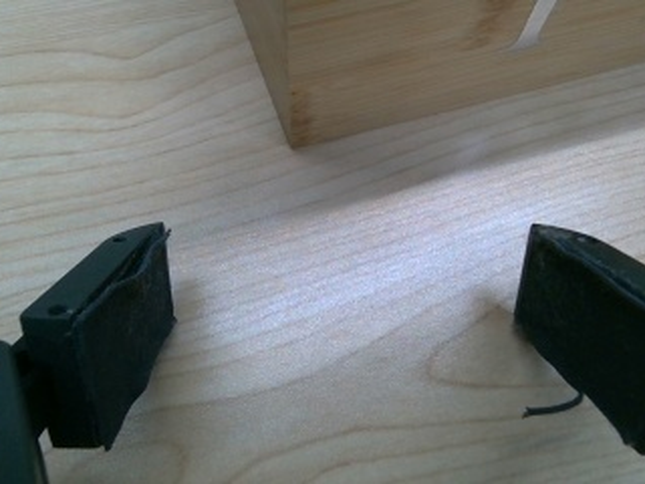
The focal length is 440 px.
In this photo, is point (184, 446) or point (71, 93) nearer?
point (184, 446)

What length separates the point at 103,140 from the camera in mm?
123

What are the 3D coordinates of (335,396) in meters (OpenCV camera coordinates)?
(0.003, 0.034, 0.097)

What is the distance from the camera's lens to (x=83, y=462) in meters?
0.088

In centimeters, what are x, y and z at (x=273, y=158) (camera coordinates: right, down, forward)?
(-1.4, -2.3, 12.2)

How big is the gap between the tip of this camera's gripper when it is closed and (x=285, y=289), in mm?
17

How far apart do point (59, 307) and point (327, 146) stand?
8.2cm

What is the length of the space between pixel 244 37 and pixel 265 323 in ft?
0.317

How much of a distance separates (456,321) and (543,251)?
0.096 feet

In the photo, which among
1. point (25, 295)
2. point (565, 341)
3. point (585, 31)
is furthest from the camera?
point (585, 31)

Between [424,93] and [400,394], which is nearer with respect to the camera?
[400,394]

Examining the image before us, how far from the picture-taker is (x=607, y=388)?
0.068 m

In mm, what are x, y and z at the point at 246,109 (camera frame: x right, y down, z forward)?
(-23, -39, 130)

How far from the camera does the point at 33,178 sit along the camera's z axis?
11.6cm

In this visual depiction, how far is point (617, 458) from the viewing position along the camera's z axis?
0.308ft

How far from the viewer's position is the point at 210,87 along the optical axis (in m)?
0.133

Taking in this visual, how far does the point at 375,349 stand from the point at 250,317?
30 millimetres

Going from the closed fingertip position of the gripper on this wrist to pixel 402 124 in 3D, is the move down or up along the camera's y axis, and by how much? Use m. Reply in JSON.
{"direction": "up", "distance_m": 0.036}

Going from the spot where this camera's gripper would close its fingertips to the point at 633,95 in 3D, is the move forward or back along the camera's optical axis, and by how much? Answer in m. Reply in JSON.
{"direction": "forward", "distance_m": 0.025}

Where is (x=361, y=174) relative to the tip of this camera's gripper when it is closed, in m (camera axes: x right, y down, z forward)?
(0.006, -0.021, 0.009)

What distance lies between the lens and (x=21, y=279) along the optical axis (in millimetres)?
104

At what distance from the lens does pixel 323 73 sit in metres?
0.103

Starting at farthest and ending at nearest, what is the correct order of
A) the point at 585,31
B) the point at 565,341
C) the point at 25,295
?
the point at 585,31 > the point at 25,295 > the point at 565,341

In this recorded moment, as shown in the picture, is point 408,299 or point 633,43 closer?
point 408,299

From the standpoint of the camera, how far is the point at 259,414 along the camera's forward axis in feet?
0.309

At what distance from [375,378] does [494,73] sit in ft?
0.294

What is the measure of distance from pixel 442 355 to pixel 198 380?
2.19 inches
